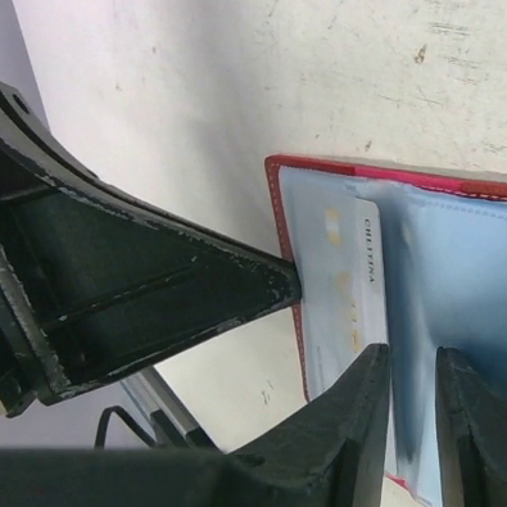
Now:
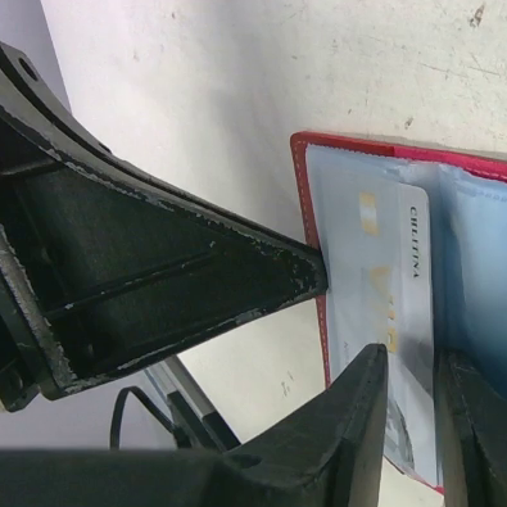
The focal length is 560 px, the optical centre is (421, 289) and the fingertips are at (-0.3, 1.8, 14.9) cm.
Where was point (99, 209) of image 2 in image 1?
[89, 230]
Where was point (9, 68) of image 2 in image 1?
[5, 104]
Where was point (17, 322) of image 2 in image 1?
[15, 333]
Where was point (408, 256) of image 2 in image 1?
[365, 263]
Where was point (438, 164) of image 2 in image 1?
[390, 182]
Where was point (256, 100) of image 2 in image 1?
[232, 127]
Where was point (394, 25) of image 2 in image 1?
[353, 61]
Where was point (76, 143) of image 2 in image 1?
[67, 170]
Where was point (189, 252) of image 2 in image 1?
[172, 266]
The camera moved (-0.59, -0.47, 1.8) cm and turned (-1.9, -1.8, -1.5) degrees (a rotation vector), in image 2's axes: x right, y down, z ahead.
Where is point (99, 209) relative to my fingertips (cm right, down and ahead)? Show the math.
In image 1: (89, 230)
Lens distortion: small
Corrected for the turn = (89, 230) rotated by (1.9, 1.8, 1.5) degrees = (113, 204)
Shift in x = 113 − 99 = 14 px
Pixels from centre = 113 − 421 = -308 px
Depth = (focal length × move right − pixels from centre × move ahead) ÷ shift = (560 × (-0.59) − (-308) × 1.8) ÷ 14 = (-330.4 − (-554.4)) ÷ 14 = 224 ÷ 14 = 16.0 cm
Right of the camera = (x − centre x) × depth ÷ focal length = (99 − 421) × 16.0 ÷ 560 = -9.2 cm
Down from the camera = (y − centre y) × depth ÷ focal length = (209 − 289) × 16.0 ÷ 560 = -2.3 cm
From the fingertips = (right, down, depth) − fingertips = (-9.2, -2.3, 16.0) − (-0.3, 1.8, 14.9) = (-8.9, -4.1, 1.1) cm
Between the fingers? no
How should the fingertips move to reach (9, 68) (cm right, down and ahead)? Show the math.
In image 1: (5, 104)
Lens distortion: small
Corrected for the turn = (5, 104) rotated by (1.9, 1.8, 1.5) degrees = (32, 77)
Shift in x = 32 − 9 = 23 px
Pixels from centre = 32 − 421 = -389 px
Depth = (focal length × move right − pixels from centre × move ahead) ÷ shift = (560 × (-0.59) − (-389) × 1.8) ÷ 23 = (-330.4 − (-700.2)) ÷ 23 = 369.8 ÷ 23 = 16.1 cm
Right of the camera ≈ -12.1 cm
Down from the camera ≈ -6.5 cm
From the fingertips = (right, down, depth) − fingertips = (-12.1, -6.5, 16.1) − (-0.3, 1.8, 14.9) = (-11.8, -8.3, 1.2) cm
Between the fingers? no
